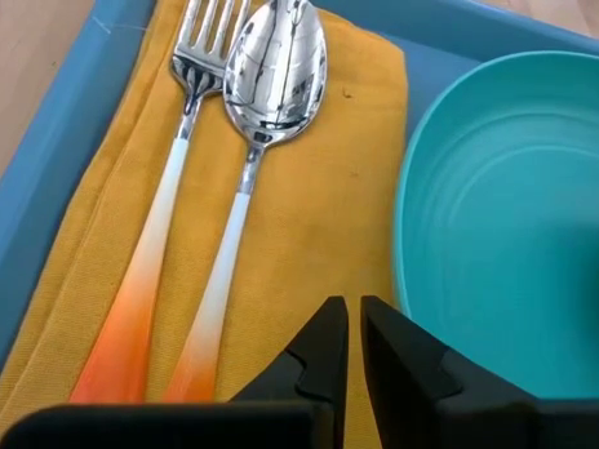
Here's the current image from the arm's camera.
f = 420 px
(1) Check whether the cream utensil handle at 114,374 sits less than 97 mm away from the jaw tips.
Solution: Yes
(2) Closer to the TCP: the spoon or the orange-yellow napkin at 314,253?
Solution: The orange-yellow napkin
